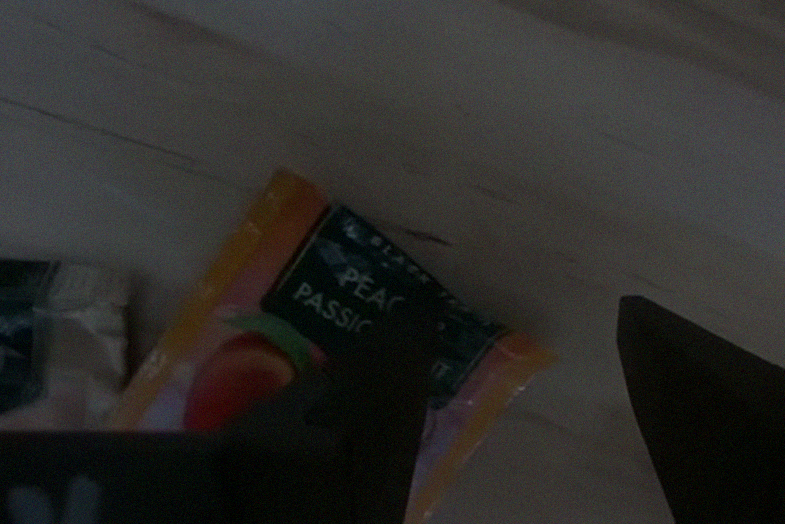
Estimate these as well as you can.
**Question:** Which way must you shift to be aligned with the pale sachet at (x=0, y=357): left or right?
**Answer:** left

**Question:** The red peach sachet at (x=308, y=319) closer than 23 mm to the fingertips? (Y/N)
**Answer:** N

